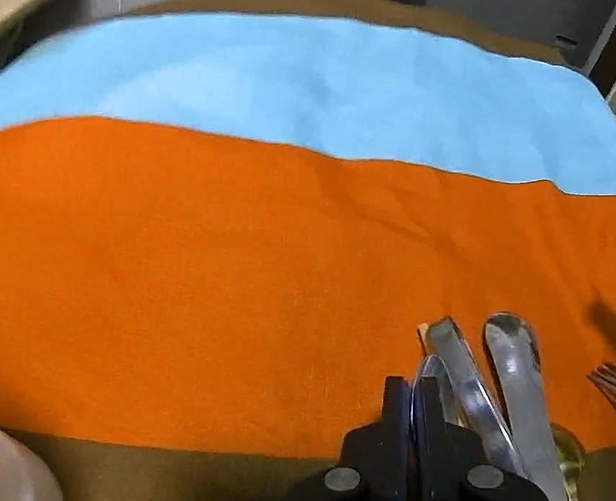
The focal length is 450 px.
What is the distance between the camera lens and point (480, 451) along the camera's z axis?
0.272ft

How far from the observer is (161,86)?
0.236 m

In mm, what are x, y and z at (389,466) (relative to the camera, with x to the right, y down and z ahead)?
(15, 43, 81)

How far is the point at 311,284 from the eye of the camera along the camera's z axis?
6.90 inches

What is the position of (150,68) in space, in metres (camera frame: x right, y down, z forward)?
(-0.101, -0.109, 0.246)

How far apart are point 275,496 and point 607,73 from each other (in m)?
0.914

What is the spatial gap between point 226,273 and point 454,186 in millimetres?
127

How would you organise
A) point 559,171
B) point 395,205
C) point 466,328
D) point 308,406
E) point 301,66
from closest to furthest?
1. point 308,406
2. point 466,328
3. point 395,205
4. point 559,171
5. point 301,66

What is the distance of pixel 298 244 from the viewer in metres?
0.187

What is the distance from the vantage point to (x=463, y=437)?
3.48 inches

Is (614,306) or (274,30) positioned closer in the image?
(614,306)

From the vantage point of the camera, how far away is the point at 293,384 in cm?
14.8

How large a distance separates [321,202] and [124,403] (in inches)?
4.74

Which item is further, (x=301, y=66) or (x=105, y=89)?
(x=301, y=66)

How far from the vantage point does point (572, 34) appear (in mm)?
902

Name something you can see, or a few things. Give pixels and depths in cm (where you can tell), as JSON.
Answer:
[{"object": "orange cloth", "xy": [199, 265], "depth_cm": 17.4}, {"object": "metal spoon", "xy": [434, 367]}, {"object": "blue cloth", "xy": [285, 83], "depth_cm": 25.8}]

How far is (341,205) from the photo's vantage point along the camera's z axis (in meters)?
0.205
